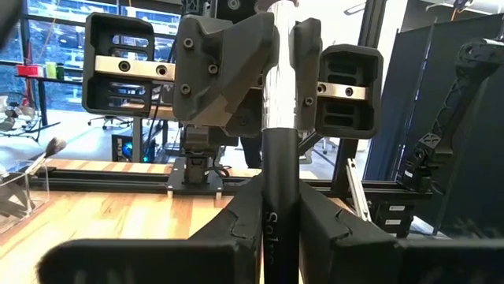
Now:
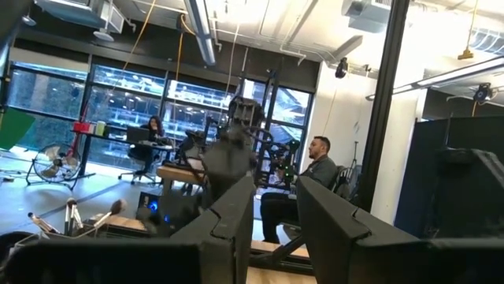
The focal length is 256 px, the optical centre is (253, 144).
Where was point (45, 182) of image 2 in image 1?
[3, 136]
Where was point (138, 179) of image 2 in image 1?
[110, 123]
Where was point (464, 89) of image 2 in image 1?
out of view
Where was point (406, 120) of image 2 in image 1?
[386, 34]
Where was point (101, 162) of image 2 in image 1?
[66, 110]
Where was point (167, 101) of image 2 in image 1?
hidden
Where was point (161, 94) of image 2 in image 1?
hidden
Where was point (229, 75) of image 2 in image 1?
out of view
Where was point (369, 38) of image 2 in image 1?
out of view
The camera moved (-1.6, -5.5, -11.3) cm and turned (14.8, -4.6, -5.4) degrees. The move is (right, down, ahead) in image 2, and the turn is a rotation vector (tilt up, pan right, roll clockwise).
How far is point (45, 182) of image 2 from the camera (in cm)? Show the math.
In image 1: (3, 136)
Lens distortion: small
Corrected for the turn = (3, 136) rotated by (-14.8, 4.6, 5.4) degrees = (36, 180)
Disparity in x = 36 - 45 = -9 px, too small to triangulate
Depth by eye ≈ 346.8 cm
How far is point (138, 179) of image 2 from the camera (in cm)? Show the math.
In image 1: (110, 123)
Lens distortion: small
Corrected for the turn = (110, 123) rotated by (-14.8, 4.6, 5.4) degrees = (135, 177)
Disparity in x = 135 - 138 = -3 px, too small to triangulate
Depth by eye ≈ 417.0 cm
